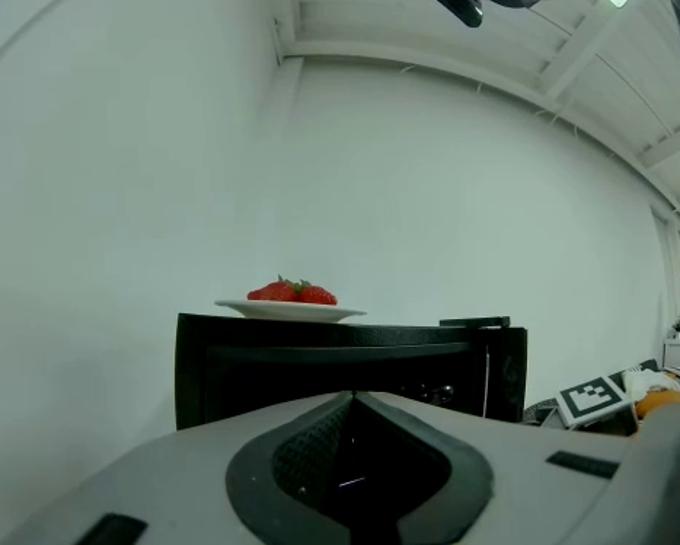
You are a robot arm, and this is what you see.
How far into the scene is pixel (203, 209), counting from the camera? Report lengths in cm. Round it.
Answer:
66cm
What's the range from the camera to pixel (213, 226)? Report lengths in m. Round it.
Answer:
0.72m
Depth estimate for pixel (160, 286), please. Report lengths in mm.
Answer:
486mm
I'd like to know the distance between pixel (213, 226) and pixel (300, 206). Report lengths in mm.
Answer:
401mm
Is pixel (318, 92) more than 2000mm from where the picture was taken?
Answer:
no
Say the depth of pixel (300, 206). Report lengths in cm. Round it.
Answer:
99cm
